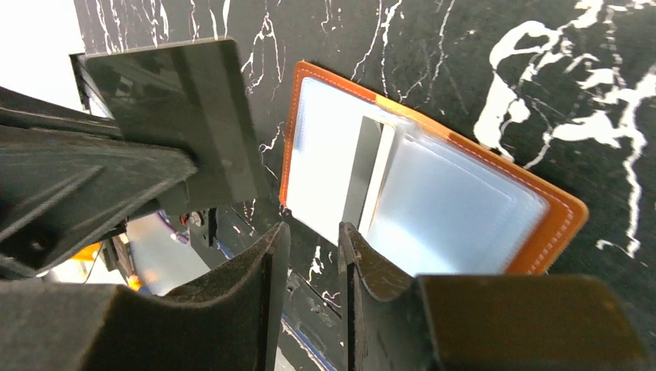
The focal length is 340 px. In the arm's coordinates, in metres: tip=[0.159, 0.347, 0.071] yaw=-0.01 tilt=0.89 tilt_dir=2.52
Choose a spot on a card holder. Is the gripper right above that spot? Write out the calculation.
Card holder: pixel (384, 173)
Spot straight below the gripper: (376, 196)
Error right in the image ≈ 0.003 m
Error up in the image ≈ 0.014 m
Image right, in the arm's axes = (cos(yaw), sin(yaw)) = (cos(-0.01), sin(-0.01)) = (1.000, -0.010)
Image up, in the arm's axes = (-sin(yaw), cos(yaw)) = (0.010, 1.000)
Move = error right · image right + error up · image up = 0.003 · (1.000, -0.010) + 0.014 · (0.010, 1.000) = (0.003, 0.014) m
Goal = tip + move = (0.159, 0.347) + (0.003, 0.014) = (0.162, 0.361) m
Distance to move = √(0.003² + 0.014²) = 0.014 m
Lined up (within 0.02 m)? 0.014 < 0.02, so yes
